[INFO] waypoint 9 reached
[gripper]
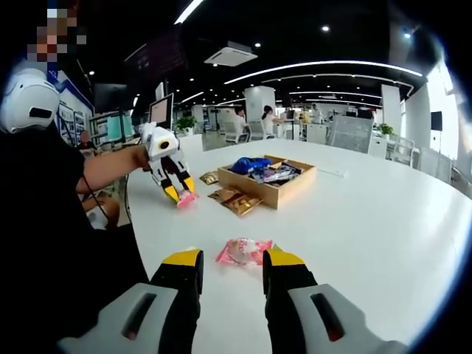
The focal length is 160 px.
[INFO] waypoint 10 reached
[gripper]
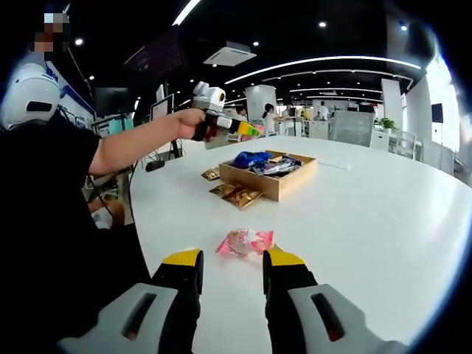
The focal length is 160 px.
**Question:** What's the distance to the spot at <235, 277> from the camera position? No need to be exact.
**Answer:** 15 centimetres

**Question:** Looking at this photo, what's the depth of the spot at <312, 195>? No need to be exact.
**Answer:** 30 centimetres

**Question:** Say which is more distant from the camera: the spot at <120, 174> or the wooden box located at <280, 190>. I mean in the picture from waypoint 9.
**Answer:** the spot at <120, 174>

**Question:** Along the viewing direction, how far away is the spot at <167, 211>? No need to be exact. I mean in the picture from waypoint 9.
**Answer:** 32 centimetres

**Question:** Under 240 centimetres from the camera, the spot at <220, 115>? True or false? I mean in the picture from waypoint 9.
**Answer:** false

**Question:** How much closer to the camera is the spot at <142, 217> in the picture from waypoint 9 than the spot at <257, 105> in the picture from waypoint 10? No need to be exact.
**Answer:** 492 centimetres

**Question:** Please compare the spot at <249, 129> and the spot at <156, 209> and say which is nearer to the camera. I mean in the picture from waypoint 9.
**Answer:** the spot at <156, 209>

